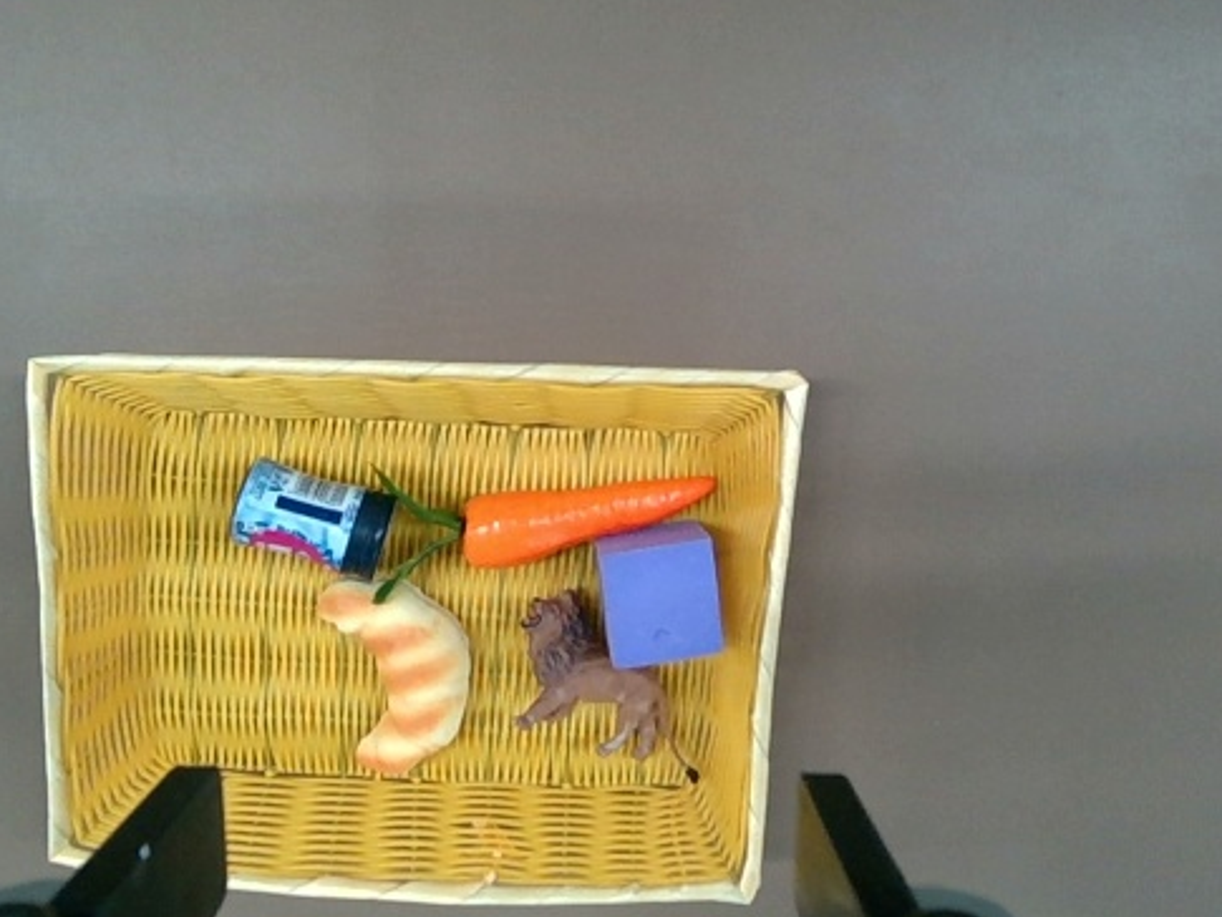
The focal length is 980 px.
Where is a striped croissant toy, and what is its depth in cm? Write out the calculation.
Location: (414, 638)
Edge pixels: (385, 599), (427, 757)
Span in the image = sqrt((427 - 385)**2 + (757 - 599)**2) = 163 px
Physical span ~ 9.4 cm
Distance = focal length * physical span / span in the image = 980 * 9.4 / 163 = 56.5 cm
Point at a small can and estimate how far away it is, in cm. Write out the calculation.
Location: (323, 522)
Edge pixels: (238, 497), (383, 538)
Span in the image = sqrt((383 - 238)**2 + (538 - 497)**2) = 151 px
Physical span ~ 7.8 cm
Distance = focal length * physical span / span in the image = 980 * 7.8 / 151 = 50.6 cm
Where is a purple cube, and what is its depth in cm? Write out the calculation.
Location: (661, 585)
Edge pixels: (650, 528), (669, 660)
Span in the image = sqrt((669 - 650)**2 + (660 - 528)**2) = 133 px
Physical span ~ 7.0 cm
Distance = focal length * physical span / span in the image = 980 * 7.0 / 133 = 51.6 cm
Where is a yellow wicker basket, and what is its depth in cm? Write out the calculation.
Location: (190, 651)
Edge pixels: (43, 623), (773, 639)
Span in the image = sqrt((773 - 43)**2 + (639 - 623)**2) = 730 px
Physical span ~ 38.2 cm
Distance = focal length * physical span / span in the image = 980 * 38.2 / 730 = 51.3 cm
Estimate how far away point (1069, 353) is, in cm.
55.4
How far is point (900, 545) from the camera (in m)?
0.569
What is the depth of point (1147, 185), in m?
0.540
